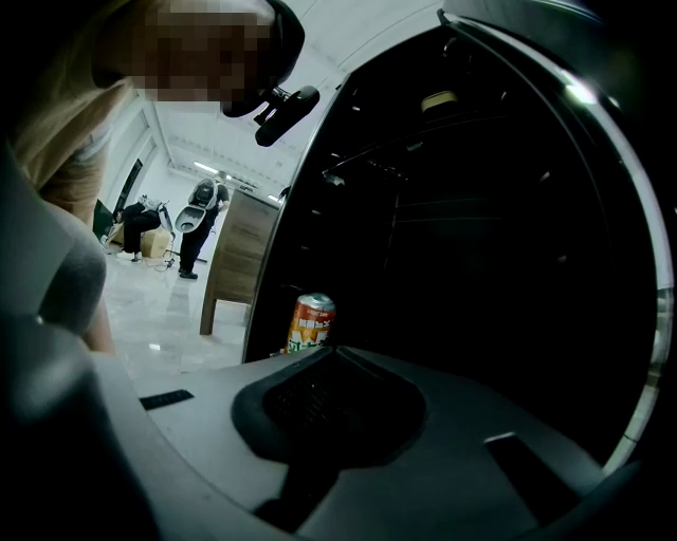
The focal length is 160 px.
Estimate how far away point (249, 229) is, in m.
0.716
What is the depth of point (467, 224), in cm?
27.3
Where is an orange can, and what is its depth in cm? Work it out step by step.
Location: (315, 311)
Edges: (292, 319), (329, 330)
Size in the image = √((329 - 292)² + (330 - 319)²) = 39 px
Physical size ≈ 5.5 cm
Depth = focal length · physical size / size in the image = 160 · 5.5 / 39 = 22.6 cm
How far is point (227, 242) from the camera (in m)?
0.662
